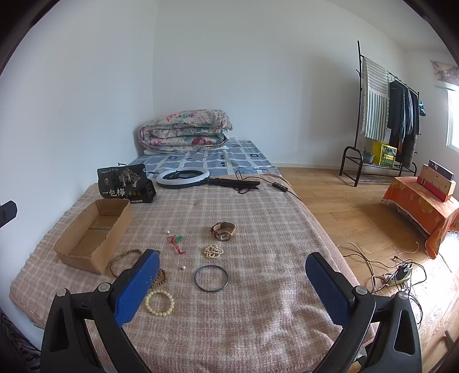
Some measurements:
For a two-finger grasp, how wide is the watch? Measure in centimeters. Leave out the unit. 6.3
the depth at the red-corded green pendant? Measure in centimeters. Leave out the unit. 43.7
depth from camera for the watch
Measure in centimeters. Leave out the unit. 47.1
